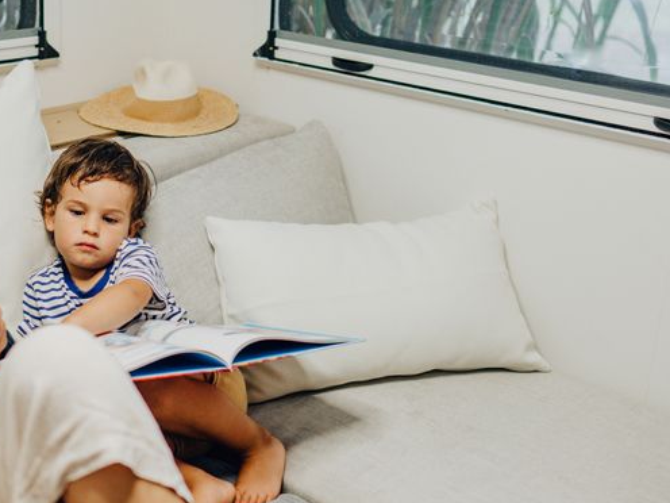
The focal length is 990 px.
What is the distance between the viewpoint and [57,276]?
1683 mm

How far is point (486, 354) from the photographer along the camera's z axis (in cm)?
197

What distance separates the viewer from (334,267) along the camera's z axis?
6.23ft

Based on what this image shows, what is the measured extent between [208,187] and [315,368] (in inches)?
17.0

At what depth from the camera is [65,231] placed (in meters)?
1.66

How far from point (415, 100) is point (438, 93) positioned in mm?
62

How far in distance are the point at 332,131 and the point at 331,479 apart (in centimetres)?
94

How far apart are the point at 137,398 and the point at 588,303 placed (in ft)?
3.56

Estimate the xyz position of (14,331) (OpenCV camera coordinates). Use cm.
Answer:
(-54, 14, 166)

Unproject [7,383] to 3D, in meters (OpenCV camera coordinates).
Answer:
(-0.40, 0.16, 1.20)

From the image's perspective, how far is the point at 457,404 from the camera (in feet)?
6.08

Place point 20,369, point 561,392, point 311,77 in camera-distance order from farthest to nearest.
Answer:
1. point 311,77
2. point 561,392
3. point 20,369

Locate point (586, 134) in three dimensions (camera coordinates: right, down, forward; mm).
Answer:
(489, -228, 1931)

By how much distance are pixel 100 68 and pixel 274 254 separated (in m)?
0.81

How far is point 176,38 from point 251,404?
111 centimetres

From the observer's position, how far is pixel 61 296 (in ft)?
5.43

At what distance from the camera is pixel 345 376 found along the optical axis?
6.08ft

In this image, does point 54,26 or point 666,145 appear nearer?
point 666,145

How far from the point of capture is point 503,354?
6.51 ft

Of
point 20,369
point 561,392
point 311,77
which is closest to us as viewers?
point 20,369

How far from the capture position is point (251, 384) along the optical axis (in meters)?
1.80

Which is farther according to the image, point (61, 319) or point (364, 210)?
point (364, 210)

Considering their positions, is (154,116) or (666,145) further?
(154,116)
